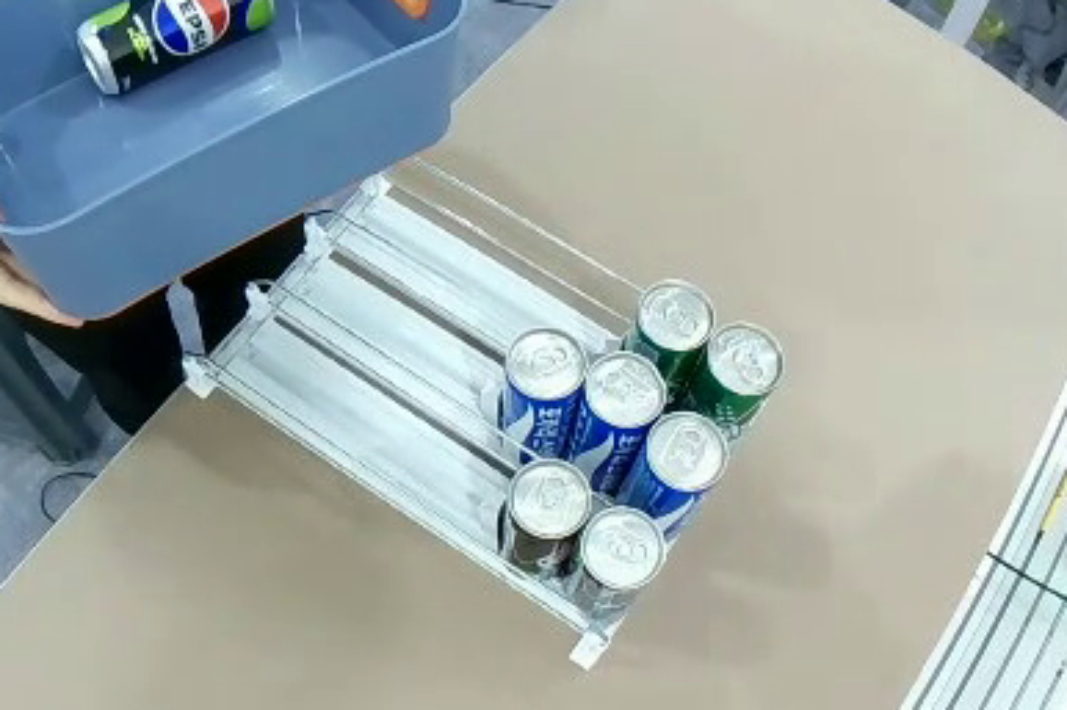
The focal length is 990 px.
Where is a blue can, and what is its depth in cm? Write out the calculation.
Pixel: (623, 385)
Endpoints: (583, 404), (646, 438)
Size in the image = √((646 − 583)² + (438 − 404)²) = 72 px
Physical size ≈ 4.6 cm
Depth = focal length × physical size ÷ size in the image = 990 × 4.6 ÷ 72 = 63.2 cm
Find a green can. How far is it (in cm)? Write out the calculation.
Pixel: (733, 379)
Endpoints: (706, 356), (766, 396)
Size in the image = √((766 − 706)² + (396 − 356)²) = 72 px
Physical size ≈ 4.6 cm
Depth = focal length × physical size ÷ size in the image = 990 × 4.6 ÷ 72 = 63.2 cm
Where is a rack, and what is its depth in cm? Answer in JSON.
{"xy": [366, 352], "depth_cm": 77.4}
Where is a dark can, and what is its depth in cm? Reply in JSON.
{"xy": [192, 17], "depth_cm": 54.9}
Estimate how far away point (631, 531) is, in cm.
59.1
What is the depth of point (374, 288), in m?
0.792
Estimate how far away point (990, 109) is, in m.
0.839
